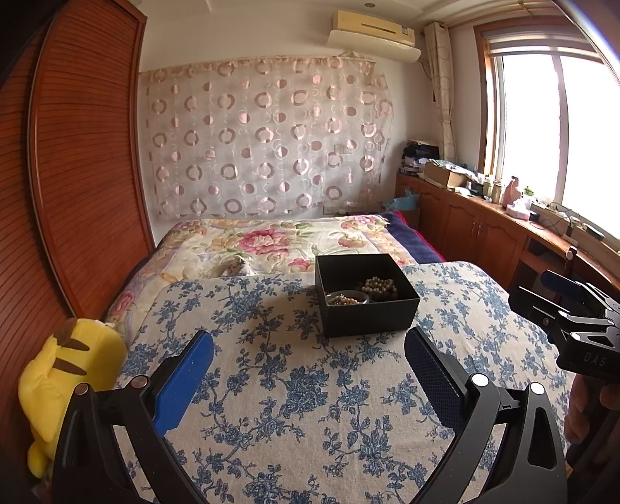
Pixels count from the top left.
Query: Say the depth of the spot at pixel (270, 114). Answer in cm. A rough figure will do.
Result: It's about 174 centimetres away.
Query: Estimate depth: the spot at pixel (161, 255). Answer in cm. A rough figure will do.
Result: Roughly 100 centimetres.
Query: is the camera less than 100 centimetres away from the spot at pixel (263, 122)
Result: no
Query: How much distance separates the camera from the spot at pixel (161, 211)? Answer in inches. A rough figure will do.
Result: I'd estimate 76 inches.
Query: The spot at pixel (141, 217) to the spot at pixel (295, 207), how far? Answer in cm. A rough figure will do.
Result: Around 142 centimetres.
